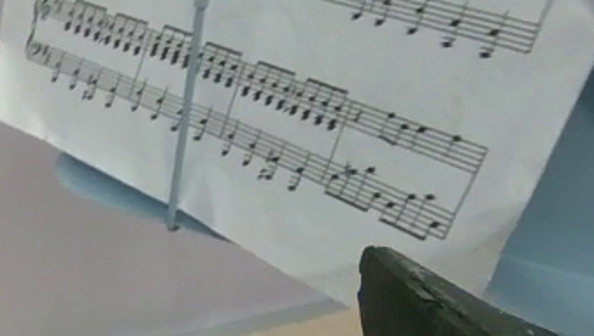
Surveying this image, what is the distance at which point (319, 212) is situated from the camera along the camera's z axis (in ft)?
0.824

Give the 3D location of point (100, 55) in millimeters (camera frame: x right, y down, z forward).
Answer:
(-73, -42, 273)

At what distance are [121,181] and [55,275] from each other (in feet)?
1.585

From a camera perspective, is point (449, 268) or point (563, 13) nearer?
point (563, 13)

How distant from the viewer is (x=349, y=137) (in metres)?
0.244

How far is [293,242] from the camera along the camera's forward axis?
25.7 centimetres

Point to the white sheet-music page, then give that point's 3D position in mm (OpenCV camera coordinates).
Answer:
[293, 11], at (-2, -50, 244)

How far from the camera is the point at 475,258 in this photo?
0.232 metres

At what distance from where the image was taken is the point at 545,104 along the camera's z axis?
0.709 ft

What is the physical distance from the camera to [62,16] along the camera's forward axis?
10.87 inches

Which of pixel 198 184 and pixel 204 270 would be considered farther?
pixel 204 270

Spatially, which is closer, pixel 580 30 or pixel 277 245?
pixel 580 30

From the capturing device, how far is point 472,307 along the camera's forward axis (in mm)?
117

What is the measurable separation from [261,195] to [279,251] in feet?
0.065

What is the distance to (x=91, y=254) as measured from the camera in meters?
0.728

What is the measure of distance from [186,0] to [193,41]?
1.4cm

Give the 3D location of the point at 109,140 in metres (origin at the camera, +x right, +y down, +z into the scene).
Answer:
(-0.071, -0.010, 0.277)

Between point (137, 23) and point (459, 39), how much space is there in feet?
0.362
